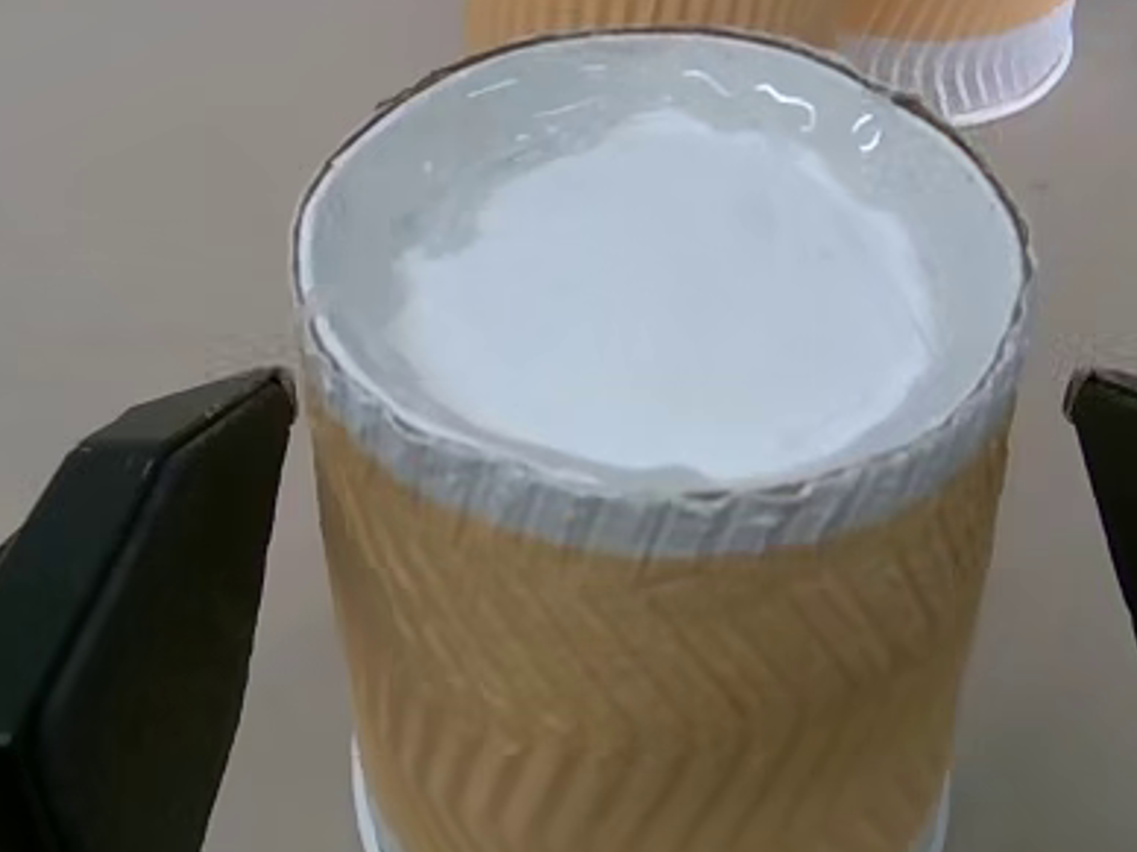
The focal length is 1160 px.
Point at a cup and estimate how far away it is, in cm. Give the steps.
Location: (669, 303)
Endpoints: (329, 559), (997, 496)
Size in the image = √((997 - 329)² + (559 - 496)²) = 671 px
Real size ≈ 4.9 cm
Distance = focal length × real size / size in the image = 1160 × 4.9 / 671 = 8.5 cm
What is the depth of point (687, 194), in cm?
9.4
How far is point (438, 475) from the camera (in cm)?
7.3
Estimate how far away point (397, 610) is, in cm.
8.3
